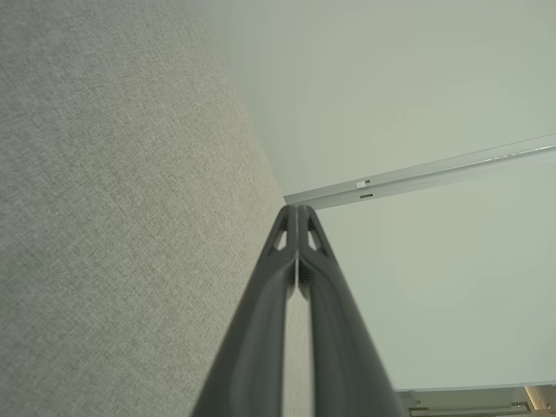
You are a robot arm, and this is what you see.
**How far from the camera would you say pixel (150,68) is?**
The distance between the lens and pixel (150,68) is 21.5 centimeters.

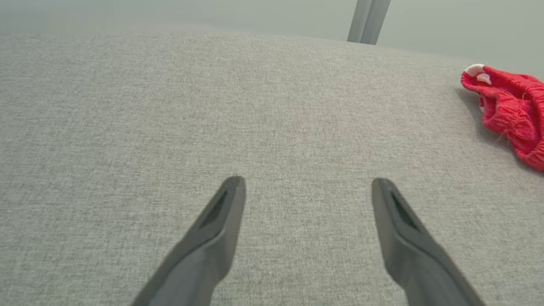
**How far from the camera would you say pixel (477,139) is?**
The distance between the lens and pixel (477,139) is 25.0 centimeters.

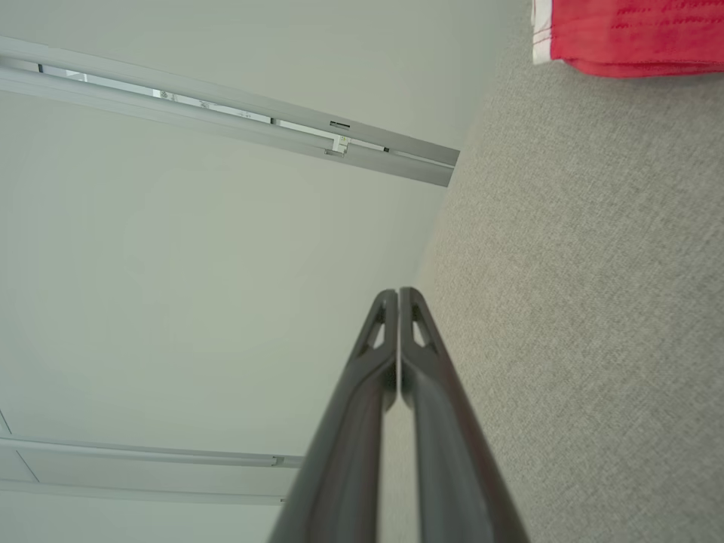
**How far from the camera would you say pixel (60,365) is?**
The distance between the lens and pixel (60,365) is 95.6 centimeters.

